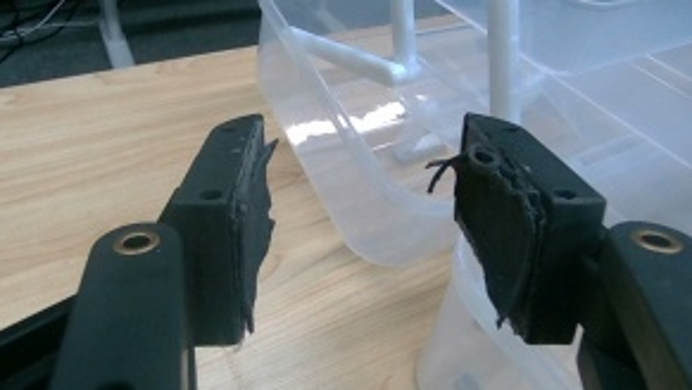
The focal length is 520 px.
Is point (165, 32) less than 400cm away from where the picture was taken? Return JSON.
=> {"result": true}
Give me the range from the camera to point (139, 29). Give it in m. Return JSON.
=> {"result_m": 1.732}
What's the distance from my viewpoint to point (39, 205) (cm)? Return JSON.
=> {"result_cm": 32.2}
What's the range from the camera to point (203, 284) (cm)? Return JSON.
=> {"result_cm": 8.1}
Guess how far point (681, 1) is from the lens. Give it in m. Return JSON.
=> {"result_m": 0.171}
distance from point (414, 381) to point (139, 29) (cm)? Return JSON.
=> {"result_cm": 177.2}
